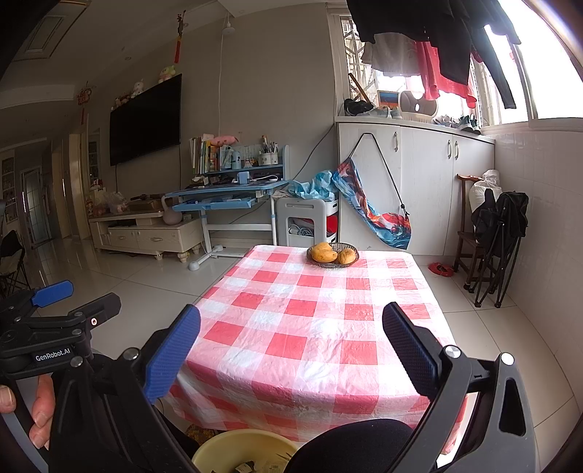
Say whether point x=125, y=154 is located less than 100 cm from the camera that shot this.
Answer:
No.
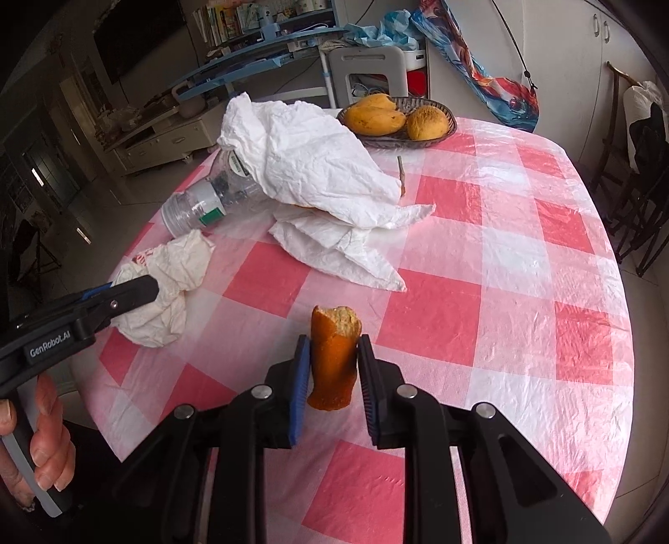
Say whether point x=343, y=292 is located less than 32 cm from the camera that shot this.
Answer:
Yes.
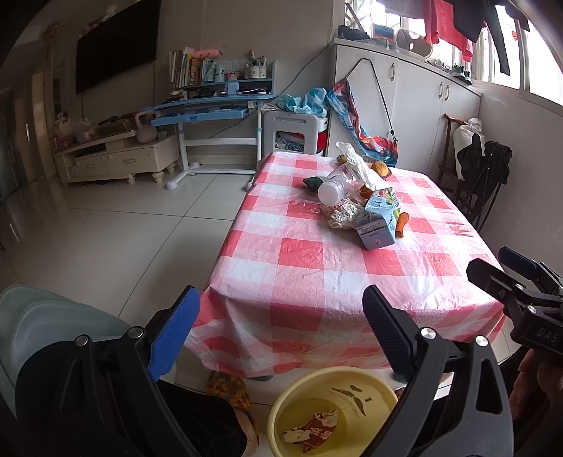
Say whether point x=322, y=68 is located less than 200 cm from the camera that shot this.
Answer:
Yes.
